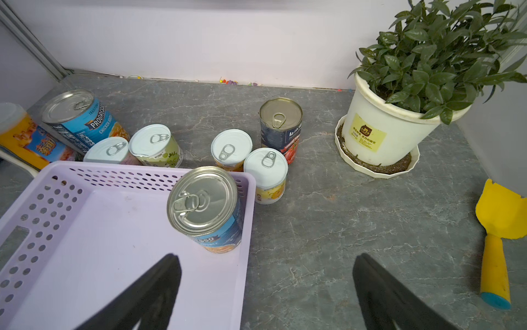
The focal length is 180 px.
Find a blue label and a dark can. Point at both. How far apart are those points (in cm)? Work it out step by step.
Blue label: at (222, 241), depth ≈ 24.1 cm
Dark can: at (280, 111), depth ≈ 31.8 cm
Difference in the image plane ≈ 19.5 cm
Depth difference = 31.8 - 24.1 = 7.7 cm
Distance = sqrt(difference in the image plane^2 + depth difference^2) = sqrt(19.5^2 + 7.7^2) = 21.0 cm
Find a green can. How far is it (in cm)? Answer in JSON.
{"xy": [154, 147], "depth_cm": 33.9}
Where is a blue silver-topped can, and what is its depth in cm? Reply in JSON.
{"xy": [204, 205], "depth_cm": 22.3}
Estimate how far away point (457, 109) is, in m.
0.224
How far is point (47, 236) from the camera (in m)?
0.285
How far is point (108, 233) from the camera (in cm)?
31.3
